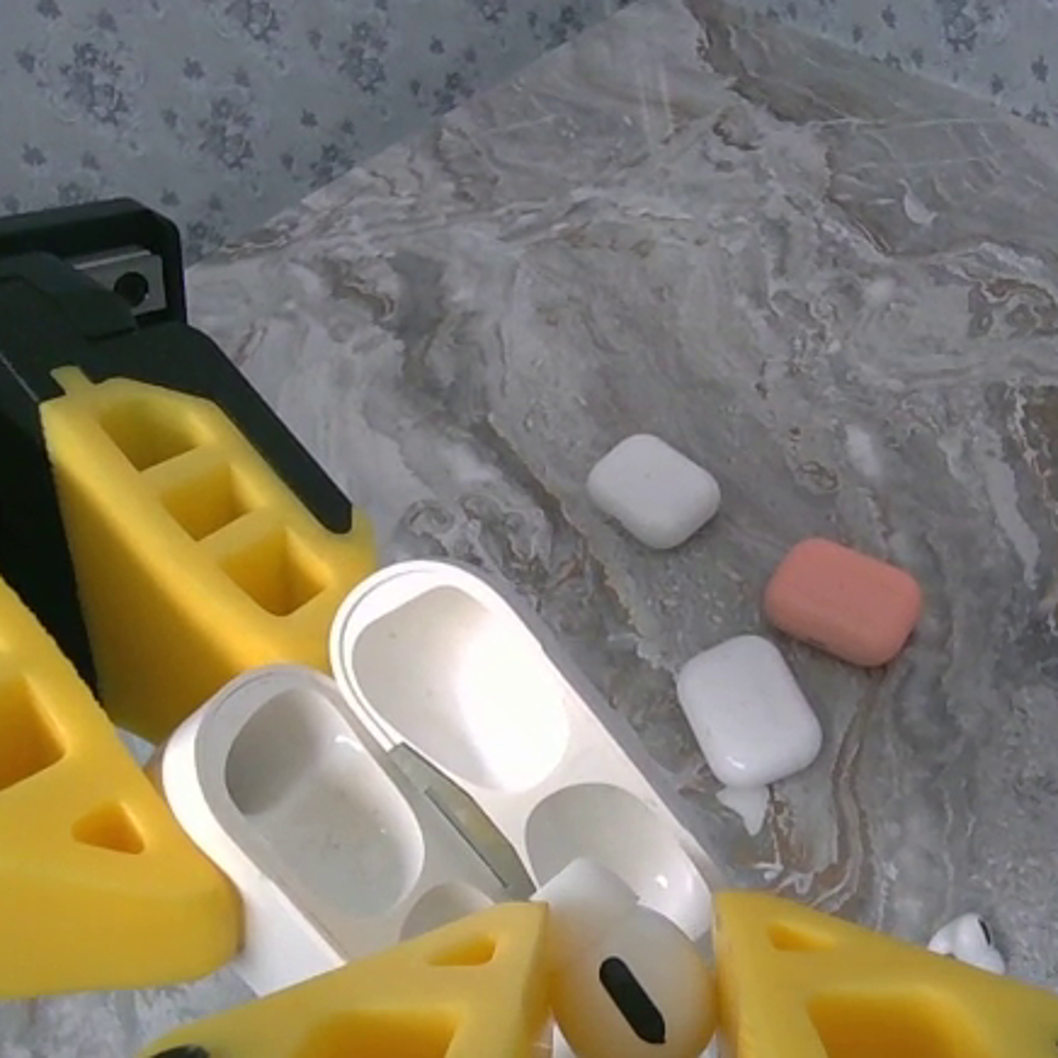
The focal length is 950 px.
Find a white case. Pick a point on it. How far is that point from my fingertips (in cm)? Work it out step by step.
Where the fingertips would meet: at (632, 942), depth ≈ 9.3 cm
White case: at (653, 486), depth ≈ 42.9 cm
Ahead = object depth - fingertip depth = 42.9 - 9.3 = 33.6 cm
Right of the fingertips ≈ 1.3 cm
Down from the fingertips ≈ -7.9 cm
Straight-line distance = √(ahead² + right² + down²) = √(33.6² + 1.3² + (-7.9)²) = 34.5 cm
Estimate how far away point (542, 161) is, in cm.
62.5
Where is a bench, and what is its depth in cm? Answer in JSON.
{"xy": [1056, 365], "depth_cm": 45.3}
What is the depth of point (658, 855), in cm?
10.7
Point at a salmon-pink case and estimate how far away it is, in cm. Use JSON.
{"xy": [845, 600], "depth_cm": 37.9}
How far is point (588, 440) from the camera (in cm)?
47.9
